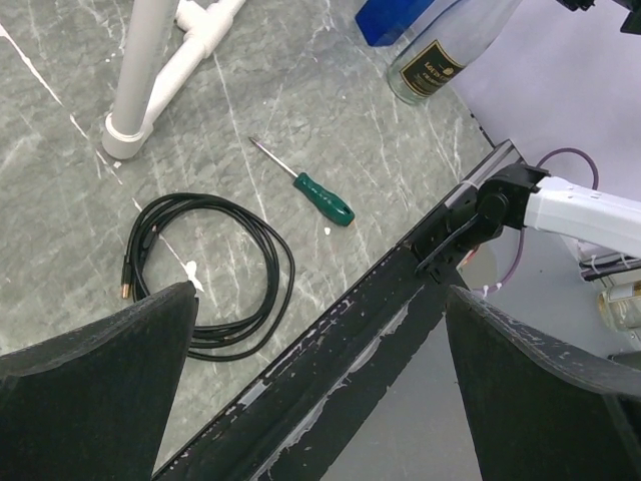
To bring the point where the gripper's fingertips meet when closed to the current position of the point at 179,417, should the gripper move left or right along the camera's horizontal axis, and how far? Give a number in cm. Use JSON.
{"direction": "left", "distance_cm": 12.7}

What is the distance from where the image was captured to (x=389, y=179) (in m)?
0.626

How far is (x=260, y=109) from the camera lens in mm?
549

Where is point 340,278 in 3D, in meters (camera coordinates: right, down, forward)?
(0.024, 0.046, 0.530)

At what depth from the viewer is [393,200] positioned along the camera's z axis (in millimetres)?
618

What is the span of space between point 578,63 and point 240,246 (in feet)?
2.038

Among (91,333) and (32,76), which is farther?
(32,76)

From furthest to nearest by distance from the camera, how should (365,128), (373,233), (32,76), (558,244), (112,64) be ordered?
(558,244) > (365,128) > (373,233) > (112,64) > (32,76)

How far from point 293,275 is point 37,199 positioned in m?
0.255

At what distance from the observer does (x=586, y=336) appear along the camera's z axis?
757 mm

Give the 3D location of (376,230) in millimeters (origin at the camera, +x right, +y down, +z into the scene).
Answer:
(76, -13, 583)

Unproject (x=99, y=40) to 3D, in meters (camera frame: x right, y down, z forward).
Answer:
(-0.236, -0.214, 0.470)

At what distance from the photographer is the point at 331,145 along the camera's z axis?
589mm

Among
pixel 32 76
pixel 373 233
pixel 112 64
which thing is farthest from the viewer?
pixel 373 233

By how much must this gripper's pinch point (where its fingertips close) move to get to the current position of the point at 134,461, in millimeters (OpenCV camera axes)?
(-46, 36, -42)

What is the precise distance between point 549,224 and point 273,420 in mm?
392

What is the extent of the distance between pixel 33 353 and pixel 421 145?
662 mm

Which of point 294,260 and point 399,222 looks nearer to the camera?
point 294,260

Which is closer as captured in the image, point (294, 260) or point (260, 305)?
point (260, 305)

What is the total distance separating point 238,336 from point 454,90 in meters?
0.612

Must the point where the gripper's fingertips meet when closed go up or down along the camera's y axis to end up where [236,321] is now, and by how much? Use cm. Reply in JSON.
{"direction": "down", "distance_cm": 6.5}

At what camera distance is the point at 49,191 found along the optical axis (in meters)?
0.399

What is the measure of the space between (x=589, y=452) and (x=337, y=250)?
478 mm

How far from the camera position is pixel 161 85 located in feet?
1.504

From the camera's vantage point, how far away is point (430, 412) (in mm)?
531

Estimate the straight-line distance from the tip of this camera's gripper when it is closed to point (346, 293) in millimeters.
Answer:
386

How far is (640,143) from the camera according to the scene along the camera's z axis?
684 mm
